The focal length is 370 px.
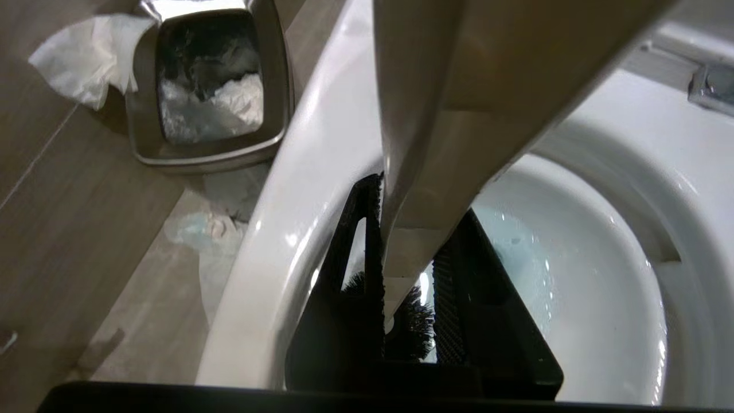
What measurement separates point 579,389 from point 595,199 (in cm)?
16.3

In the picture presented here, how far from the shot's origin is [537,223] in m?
0.357

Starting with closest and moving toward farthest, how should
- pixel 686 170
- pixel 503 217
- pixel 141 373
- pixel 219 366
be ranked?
pixel 219 366 → pixel 686 170 → pixel 503 217 → pixel 141 373

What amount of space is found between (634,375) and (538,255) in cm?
12.6

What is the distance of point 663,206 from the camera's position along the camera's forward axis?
26.1 cm

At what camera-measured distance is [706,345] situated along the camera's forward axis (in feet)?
0.810

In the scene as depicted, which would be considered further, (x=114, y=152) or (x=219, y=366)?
(x=114, y=152)

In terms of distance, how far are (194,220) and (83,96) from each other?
0.296m

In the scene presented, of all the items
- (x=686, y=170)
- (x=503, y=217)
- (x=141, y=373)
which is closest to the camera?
(x=686, y=170)

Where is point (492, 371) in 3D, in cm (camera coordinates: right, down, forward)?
(2.3, 3.1, 6.8)

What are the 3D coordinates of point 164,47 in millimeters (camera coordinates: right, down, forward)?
(-244, -190, 440)

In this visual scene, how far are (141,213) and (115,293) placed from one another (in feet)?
0.499

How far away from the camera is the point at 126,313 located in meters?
0.621

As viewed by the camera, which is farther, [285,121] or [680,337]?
[285,121]

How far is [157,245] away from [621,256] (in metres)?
0.681

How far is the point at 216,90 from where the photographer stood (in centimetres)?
54.5

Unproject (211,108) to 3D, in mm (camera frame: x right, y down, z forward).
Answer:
(-194, -121, 457)

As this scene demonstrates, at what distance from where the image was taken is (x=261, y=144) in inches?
14.99

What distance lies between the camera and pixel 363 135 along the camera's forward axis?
258mm

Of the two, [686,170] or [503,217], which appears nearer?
[686,170]

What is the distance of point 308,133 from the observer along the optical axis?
25.7 centimetres

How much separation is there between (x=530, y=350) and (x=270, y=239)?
0.193 m

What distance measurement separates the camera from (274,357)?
22.9 centimetres
